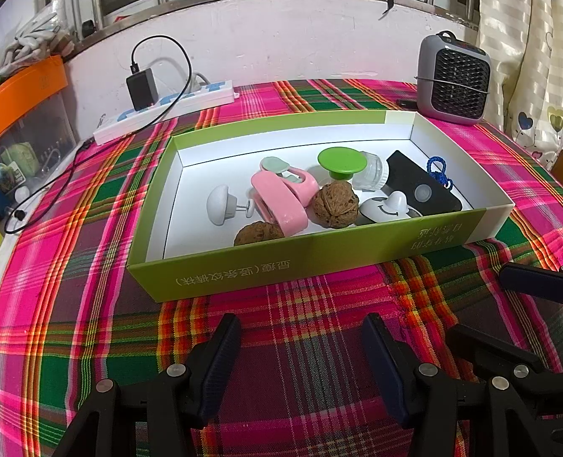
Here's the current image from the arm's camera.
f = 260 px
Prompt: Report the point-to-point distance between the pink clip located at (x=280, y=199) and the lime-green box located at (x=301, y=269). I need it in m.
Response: My estimate is 0.04 metres.

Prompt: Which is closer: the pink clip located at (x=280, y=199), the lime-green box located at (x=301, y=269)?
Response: Looks like the lime-green box.

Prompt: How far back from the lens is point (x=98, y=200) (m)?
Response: Roughly 0.22 metres from the viewpoint.

